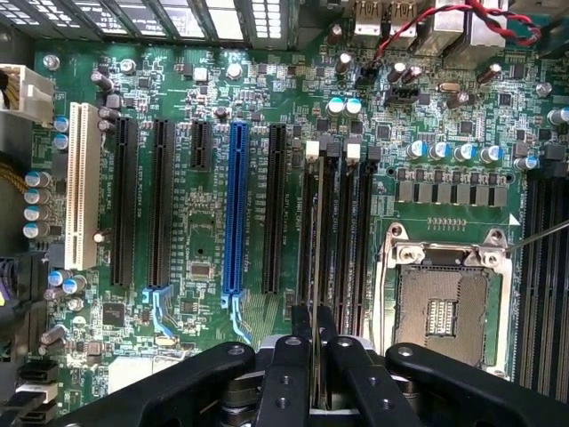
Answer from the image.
The green motherboard at (x=196, y=257) and the ram at (x=316, y=267) sit about 6.7 cm from each other.
Pixel (x=356, y=334) appears at a camera distance of 19.1 cm.
The distance of pixel (x=527, y=136) from the empty processor socket at (x=444, y=302) is about 10.3 cm.
The z-distance from the camera to the green motherboard at (x=196, y=257) is 19.4 cm.
